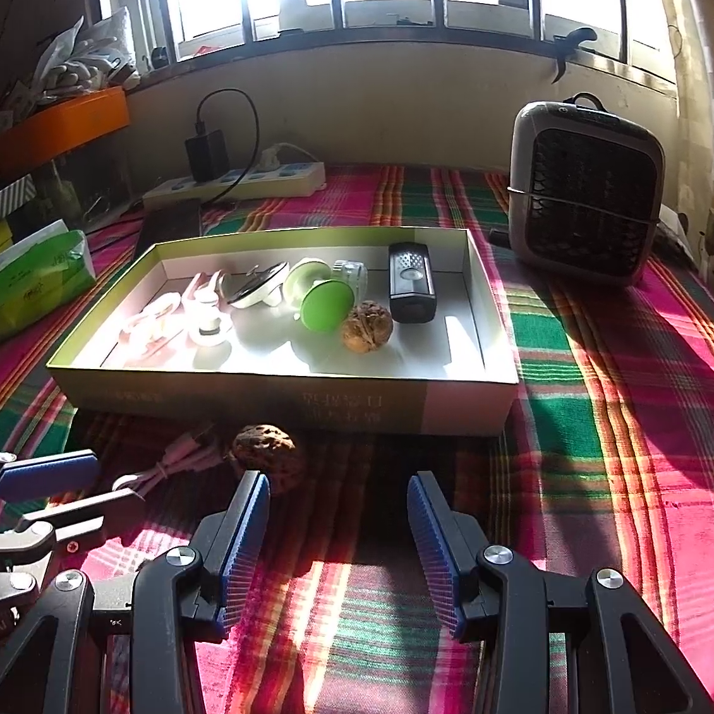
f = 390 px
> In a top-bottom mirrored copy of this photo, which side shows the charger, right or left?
left
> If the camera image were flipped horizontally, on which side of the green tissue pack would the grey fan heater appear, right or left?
left
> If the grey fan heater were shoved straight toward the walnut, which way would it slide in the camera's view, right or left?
left
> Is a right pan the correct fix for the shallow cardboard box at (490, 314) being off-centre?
yes
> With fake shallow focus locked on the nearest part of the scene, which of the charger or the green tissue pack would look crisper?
the green tissue pack
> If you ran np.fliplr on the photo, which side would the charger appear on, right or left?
right
